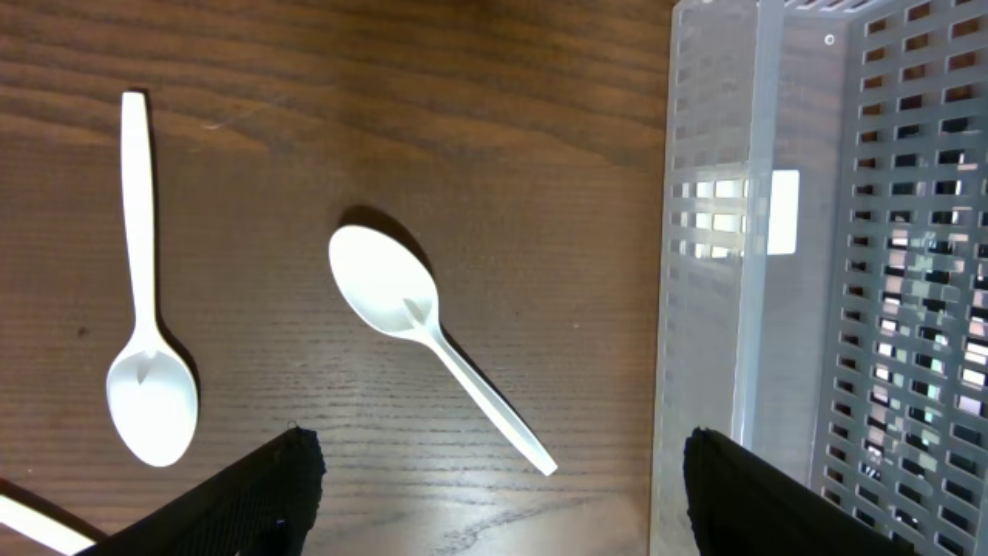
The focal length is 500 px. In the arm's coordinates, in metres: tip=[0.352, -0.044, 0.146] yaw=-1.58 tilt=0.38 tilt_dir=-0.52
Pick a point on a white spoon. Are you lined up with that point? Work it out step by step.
White spoon: pixel (386, 283)
Going straight down, the gripper lands at: (435, 311)
Error right in the picture ≈ -0.022 m
Error up in the picture ≈ 0.014 m
Picture right, in the arm's axes = (cos(yaw), sin(yaw)) = (cos(-1.58), sin(-1.58)) = (-0.009, -1.000)
Picture up, in the arm's axes = (-sin(yaw), cos(yaw)) = (1.000, -0.009)
Move = error right × picture right + error up × picture up = -0.022 × (-0.009, -1.000) + 0.014 × (1.000, -0.009) = (0.014, 0.022) m
Goal = tip + move = (0.352, -0.044) + (0.014, 0.022) = (0.366, -0.022) m
Distance to move = √(0.014² + 0.022²) = 0.026 m
Lined up (within 0.02 m)? 0.026 ≥ 0.02, so no
